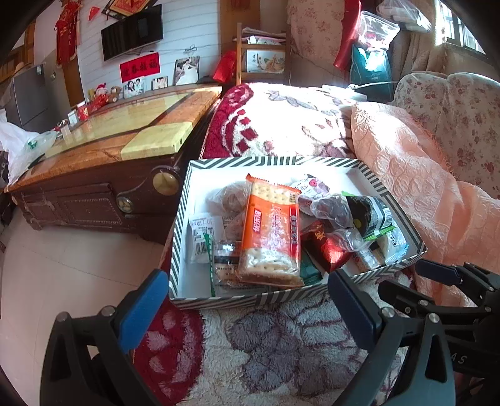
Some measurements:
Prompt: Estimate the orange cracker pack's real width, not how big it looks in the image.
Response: 5.5 centimeters.

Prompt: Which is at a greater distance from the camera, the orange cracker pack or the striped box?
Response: The orange cracker pack.

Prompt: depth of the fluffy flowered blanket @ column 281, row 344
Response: 14.8 centimeters.

